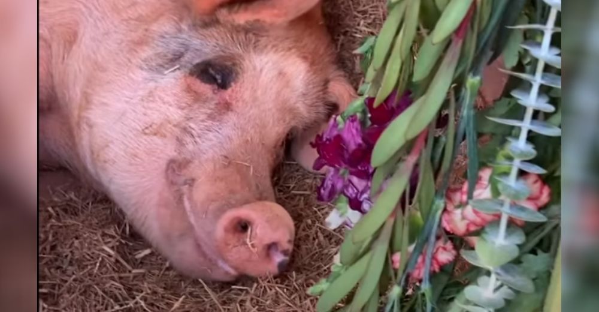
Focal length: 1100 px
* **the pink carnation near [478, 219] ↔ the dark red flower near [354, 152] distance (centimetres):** 10
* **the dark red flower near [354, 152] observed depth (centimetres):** 79
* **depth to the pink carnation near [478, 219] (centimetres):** 78
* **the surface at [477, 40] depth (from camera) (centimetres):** 75
